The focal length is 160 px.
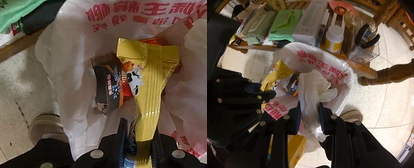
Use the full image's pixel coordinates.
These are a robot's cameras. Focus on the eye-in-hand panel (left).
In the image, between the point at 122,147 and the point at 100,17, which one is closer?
the point at 122,147

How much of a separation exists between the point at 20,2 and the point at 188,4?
0.215m

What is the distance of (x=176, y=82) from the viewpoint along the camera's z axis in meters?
0.297

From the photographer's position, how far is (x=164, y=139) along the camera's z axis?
3.42 inches

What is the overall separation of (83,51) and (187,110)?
0.188 m

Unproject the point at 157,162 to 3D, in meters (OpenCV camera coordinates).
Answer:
(0.025, 0.039, 0.071)

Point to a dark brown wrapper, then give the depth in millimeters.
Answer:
[107,86], 298 millimeters

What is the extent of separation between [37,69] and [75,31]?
0.257m

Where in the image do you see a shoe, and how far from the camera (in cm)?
(46, 126), 36.5 cm

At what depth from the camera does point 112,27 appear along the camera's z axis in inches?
9.95

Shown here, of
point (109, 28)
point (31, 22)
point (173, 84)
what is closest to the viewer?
point (31, 22)

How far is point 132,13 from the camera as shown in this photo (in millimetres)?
221

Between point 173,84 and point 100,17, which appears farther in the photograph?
point 173,84

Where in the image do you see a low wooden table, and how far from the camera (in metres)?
(6,54), 0.231 metres

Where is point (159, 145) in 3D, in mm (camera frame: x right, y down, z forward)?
(30, 34, 82)

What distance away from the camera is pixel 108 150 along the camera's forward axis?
3.32 inches

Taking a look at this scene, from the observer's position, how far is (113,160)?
0.076 metres

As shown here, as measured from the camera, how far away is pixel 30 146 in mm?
432

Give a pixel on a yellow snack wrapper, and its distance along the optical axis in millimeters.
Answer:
(147, 83), 90 millimeters

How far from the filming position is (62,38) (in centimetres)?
17.0

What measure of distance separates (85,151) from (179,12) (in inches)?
9.18
